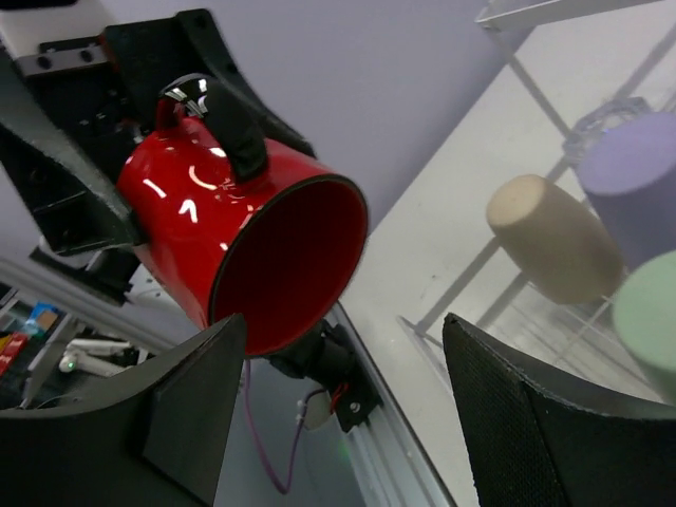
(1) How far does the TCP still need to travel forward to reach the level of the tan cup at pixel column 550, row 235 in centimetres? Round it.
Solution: 13 cm
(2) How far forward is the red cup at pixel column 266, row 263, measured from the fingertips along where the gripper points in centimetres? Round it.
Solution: 5 cm
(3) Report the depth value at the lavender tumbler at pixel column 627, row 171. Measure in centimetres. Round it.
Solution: 23 cm
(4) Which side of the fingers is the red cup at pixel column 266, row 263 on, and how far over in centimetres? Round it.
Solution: left 4 cm
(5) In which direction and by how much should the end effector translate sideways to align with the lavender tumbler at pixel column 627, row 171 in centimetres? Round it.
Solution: right 16 cm
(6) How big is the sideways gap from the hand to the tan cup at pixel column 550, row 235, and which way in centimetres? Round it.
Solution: right 15 cm
